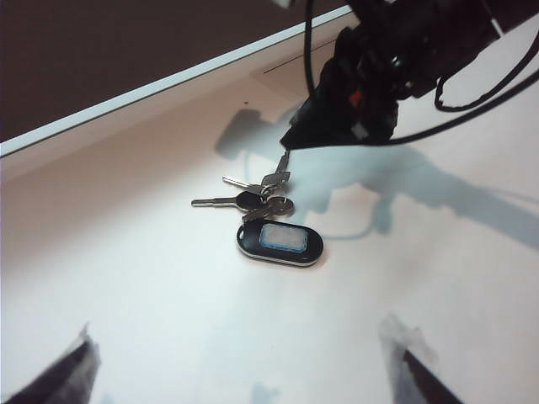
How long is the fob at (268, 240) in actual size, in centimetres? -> 6.9
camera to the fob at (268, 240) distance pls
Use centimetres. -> 29.9
